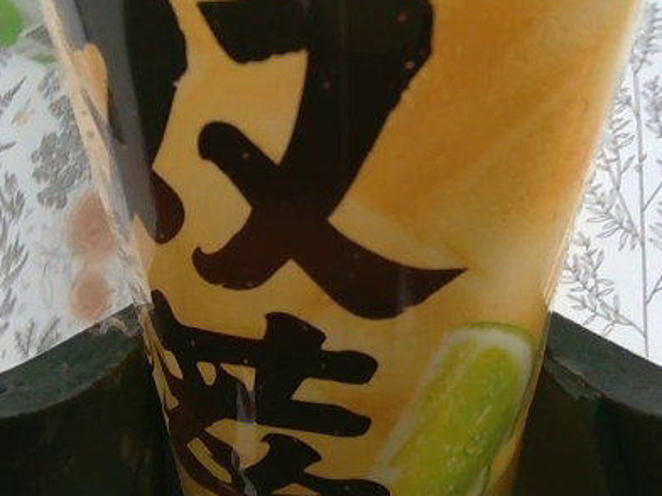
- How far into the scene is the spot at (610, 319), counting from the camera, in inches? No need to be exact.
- Roughly 12 inches.
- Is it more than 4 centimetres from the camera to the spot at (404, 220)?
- Yes.
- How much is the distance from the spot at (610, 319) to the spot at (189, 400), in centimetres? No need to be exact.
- Roughly 27 centimetres.
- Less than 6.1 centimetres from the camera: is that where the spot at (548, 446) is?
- No.
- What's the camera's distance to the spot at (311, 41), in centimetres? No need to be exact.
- Roughly 5 centimetres.
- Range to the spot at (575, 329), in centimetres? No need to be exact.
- Roughly 10 centimetres.
